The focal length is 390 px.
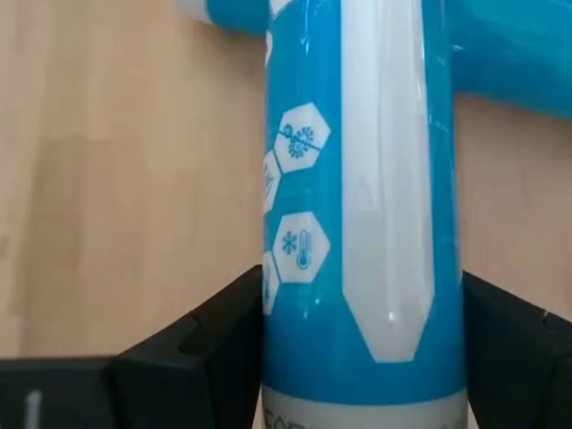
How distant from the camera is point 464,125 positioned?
0.574 ft

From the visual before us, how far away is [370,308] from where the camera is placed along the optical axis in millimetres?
70

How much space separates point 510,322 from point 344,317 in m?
0.031

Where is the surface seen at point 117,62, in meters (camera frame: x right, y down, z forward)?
(-0.075, -0.068, 0.180)

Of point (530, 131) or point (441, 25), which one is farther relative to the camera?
point (530, 131)

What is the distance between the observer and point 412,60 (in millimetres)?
80

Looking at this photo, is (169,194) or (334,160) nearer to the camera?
(334,160)

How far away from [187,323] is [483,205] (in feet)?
0.482

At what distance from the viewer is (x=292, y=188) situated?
0.080 m

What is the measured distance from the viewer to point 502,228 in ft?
0.547

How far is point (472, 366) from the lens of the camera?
81 mm

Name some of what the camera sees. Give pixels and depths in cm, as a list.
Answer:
- tube (355, 191): 7.4 cm

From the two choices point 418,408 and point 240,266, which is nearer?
point 418,408

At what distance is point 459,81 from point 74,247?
170 millimetres

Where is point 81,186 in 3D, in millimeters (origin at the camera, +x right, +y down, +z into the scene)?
(-85, -12, 171)

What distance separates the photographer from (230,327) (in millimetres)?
71

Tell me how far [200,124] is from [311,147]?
10.8 centimetres

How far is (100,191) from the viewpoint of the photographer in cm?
17.0
